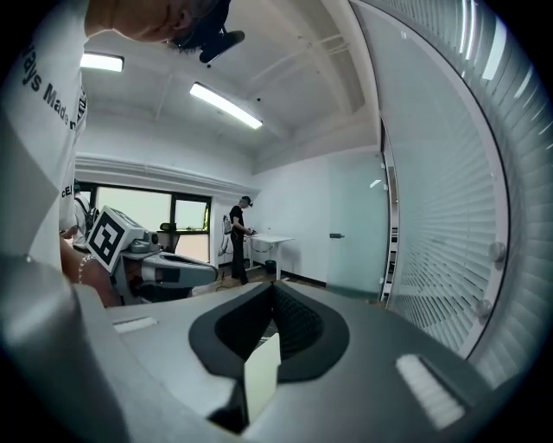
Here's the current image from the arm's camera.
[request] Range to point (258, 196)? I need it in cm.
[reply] 331.9 centimetres
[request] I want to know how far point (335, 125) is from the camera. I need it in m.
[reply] 2.114 metres
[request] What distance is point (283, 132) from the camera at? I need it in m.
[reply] 2.544 metres
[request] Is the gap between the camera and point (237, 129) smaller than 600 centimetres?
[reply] yes
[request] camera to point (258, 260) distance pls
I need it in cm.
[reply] 322.6 centimetres
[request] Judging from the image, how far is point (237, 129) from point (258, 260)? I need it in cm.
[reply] 320.5 centimetres
